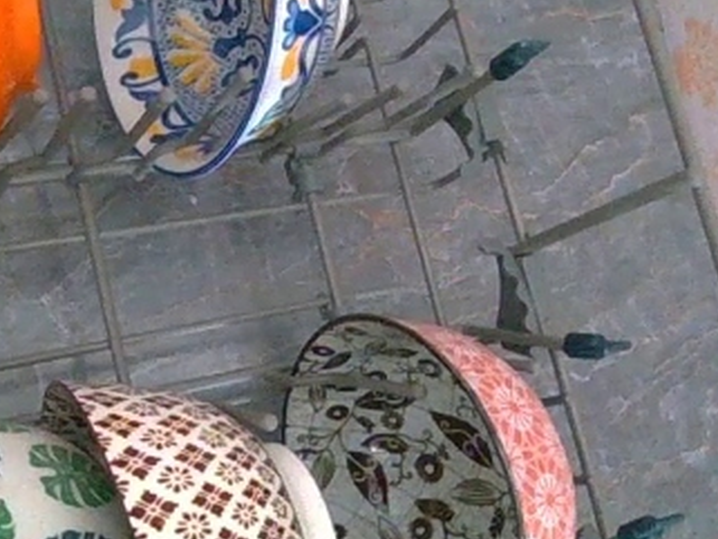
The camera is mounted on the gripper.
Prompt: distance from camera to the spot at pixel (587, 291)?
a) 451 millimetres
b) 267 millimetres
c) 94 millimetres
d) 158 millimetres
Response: a

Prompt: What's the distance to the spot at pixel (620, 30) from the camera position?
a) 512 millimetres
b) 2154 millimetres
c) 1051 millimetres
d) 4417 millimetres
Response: a

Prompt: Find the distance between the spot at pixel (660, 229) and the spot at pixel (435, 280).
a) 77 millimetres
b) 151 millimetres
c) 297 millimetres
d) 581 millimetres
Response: b

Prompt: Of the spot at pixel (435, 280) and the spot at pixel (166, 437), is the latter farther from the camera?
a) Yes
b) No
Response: b

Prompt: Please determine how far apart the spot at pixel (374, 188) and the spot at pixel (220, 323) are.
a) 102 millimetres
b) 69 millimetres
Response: a

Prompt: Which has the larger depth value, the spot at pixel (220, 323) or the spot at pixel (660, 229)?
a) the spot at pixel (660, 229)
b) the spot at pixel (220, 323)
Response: a

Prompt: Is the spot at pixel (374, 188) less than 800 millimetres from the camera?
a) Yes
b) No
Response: a

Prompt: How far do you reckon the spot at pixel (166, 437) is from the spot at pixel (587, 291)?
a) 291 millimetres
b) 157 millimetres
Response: a

